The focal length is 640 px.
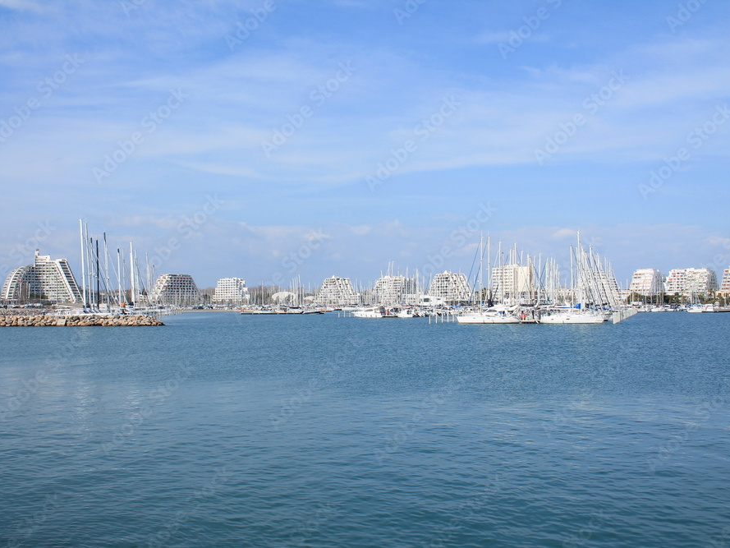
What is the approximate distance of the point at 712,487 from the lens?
14141 millimetres

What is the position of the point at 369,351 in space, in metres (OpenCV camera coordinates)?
(0.31, 5.87, 48.66)

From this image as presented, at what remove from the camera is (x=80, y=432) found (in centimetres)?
1952

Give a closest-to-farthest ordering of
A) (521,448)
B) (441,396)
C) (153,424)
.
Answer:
(521,448)
(153,424)
(441,396)

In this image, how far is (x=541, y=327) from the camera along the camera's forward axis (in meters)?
76.9

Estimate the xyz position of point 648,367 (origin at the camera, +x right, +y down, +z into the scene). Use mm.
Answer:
(15672, 5194, 35744)

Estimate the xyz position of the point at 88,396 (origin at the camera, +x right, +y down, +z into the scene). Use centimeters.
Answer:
(-1149, 509, 2650)

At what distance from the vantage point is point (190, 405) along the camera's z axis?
79.3ft

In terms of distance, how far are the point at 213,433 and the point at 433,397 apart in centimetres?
978

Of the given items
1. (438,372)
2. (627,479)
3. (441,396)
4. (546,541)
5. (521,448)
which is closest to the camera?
(546,541)

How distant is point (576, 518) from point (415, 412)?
1021 cm

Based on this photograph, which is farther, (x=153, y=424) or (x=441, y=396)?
(x=441, y=396)

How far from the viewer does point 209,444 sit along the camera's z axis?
18.0 m

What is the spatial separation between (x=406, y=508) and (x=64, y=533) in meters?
6.52

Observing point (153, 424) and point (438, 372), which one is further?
point (438, 372)

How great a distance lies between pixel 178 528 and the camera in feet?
39.7

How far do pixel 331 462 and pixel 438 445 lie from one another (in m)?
3.30

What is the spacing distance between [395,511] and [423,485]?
5.70 feet

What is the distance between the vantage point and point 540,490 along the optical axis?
46.1 feet

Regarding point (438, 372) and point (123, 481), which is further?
point (438, 372)

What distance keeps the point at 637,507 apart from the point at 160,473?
35.1 feet

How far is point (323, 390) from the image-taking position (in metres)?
27.7

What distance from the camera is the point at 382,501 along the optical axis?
13528 mm
